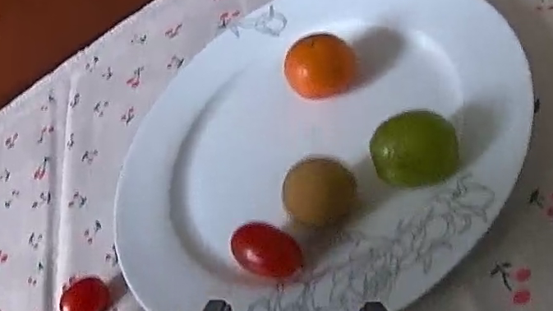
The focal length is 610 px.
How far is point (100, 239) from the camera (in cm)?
31.4
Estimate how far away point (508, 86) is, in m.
0.230
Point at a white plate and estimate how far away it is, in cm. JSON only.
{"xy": [213, 151], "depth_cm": 30.4}
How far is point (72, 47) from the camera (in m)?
0.443
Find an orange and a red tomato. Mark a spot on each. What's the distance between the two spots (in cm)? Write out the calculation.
Orange: pixel (318, 62), depth ~ 27.3 cm
Red tomato: pixel (267, 252), depth ~ 23.2 cm
Difference in the image plane ~ 8.2 cm
Depth difference = 27.3 - 23.2 = 4.1 cm
Total distance = sqrt(difference in the image plane**2 + depth difference**2) = sqrt(8.2**2 + 4.1**2) = 9.2 cm
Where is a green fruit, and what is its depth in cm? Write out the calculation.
Position in the image: (413, 148)
Opposite edges: (370, 155), (457, 142)
Span in the image = sqrt((457 - 370)**2 + (155 - 142)**2) = 88 px
True span ~ 3.3 cm
Depth = focal length * true span / span in the image = 610 * 3.3 / 88 = 22.9 cm
